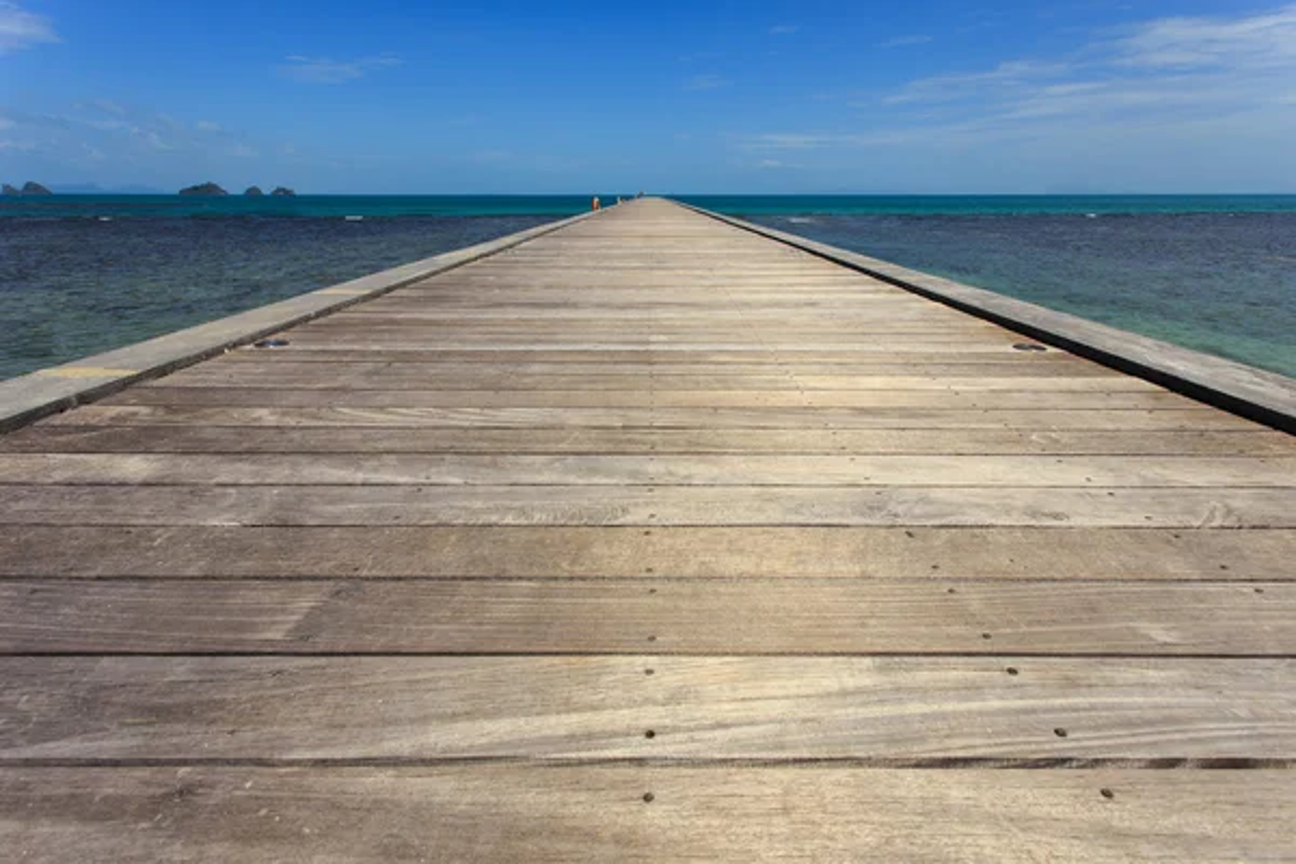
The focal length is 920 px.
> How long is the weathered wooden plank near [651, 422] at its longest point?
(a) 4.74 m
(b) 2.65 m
(b) 2.65 m
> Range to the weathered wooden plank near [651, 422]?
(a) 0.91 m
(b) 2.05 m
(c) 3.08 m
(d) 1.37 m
(b) 2.05 m
